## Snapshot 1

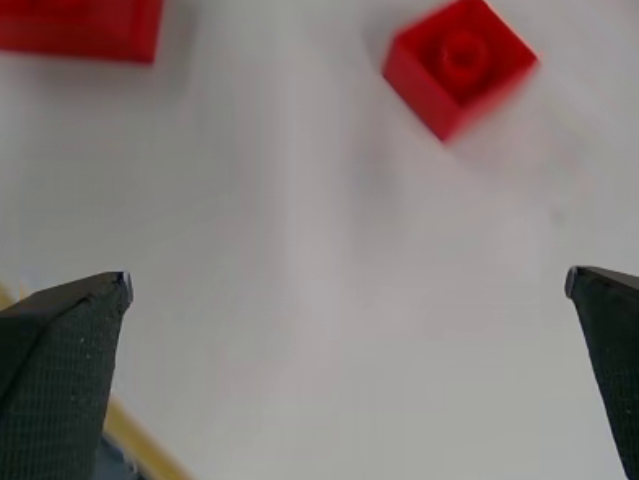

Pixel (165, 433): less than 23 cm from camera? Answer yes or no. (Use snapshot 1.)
yes
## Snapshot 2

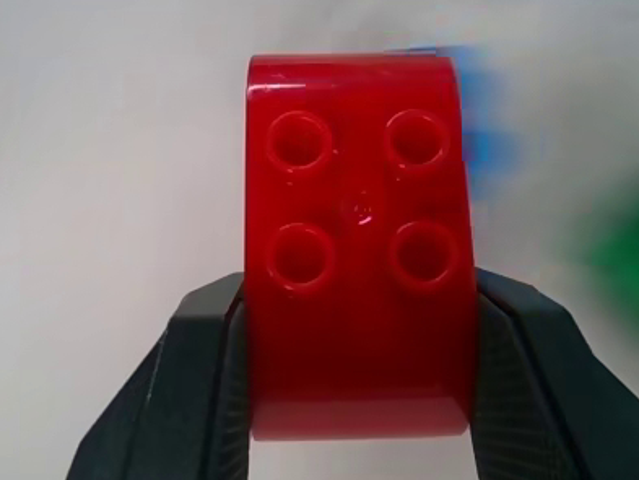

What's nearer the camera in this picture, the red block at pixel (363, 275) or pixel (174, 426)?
pixel (174, 426)
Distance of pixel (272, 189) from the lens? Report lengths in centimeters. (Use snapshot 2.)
8.8 cm
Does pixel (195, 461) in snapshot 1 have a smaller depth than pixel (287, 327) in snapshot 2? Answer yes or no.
no
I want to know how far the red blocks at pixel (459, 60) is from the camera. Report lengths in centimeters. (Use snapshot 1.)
18.1 cm
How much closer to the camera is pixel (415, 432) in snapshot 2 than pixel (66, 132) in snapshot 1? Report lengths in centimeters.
10.1 cm
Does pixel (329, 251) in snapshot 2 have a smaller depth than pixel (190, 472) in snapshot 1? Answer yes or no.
yes
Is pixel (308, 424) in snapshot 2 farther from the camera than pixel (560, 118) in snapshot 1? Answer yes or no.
no
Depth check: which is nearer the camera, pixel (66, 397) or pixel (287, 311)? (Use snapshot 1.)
pixel (66, 397)
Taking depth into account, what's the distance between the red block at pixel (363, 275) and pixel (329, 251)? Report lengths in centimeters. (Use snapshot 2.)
0.6 cm
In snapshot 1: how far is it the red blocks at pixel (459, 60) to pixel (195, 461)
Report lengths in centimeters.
13.0 cm
